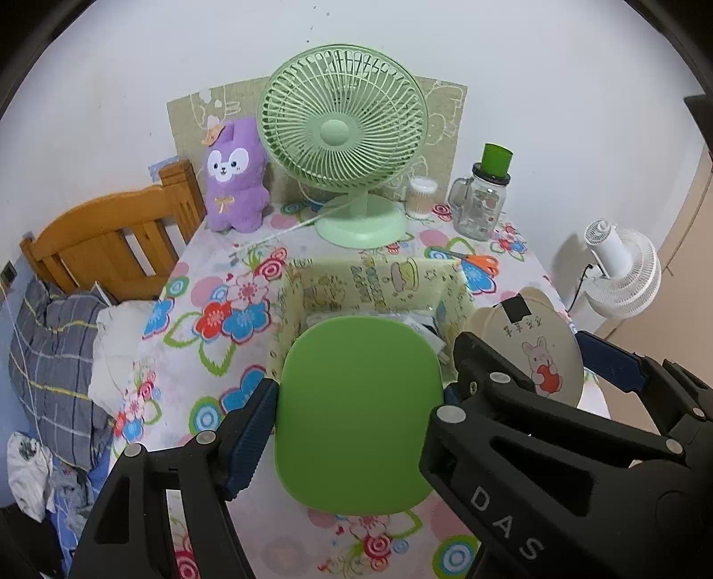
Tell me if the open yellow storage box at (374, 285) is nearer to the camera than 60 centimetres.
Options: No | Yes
Yes
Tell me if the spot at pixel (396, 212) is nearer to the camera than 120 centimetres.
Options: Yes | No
Yes
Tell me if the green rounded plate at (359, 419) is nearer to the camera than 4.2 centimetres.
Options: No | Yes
No
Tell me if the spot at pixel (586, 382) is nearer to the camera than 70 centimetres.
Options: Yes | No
Yes
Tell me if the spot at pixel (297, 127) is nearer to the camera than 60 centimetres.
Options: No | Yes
Yes
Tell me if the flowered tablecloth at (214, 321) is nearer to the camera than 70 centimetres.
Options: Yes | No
Yes
